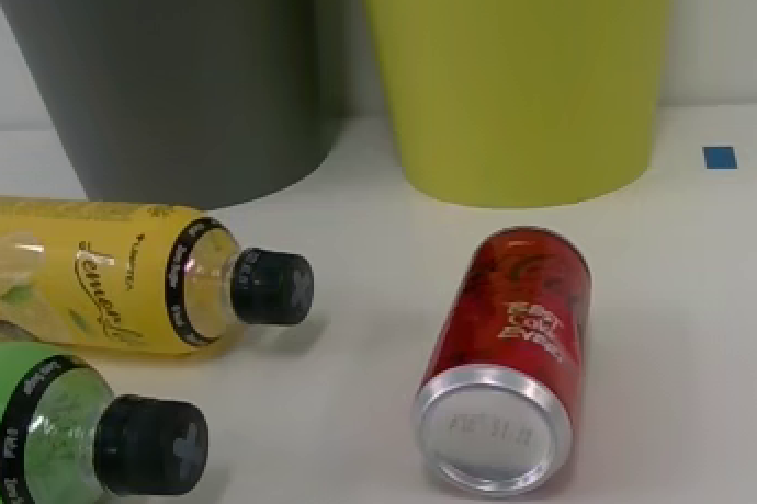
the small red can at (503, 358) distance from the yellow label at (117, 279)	17.2 centimetres
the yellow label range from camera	34.0 centimetres
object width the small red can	5.0 centimetres
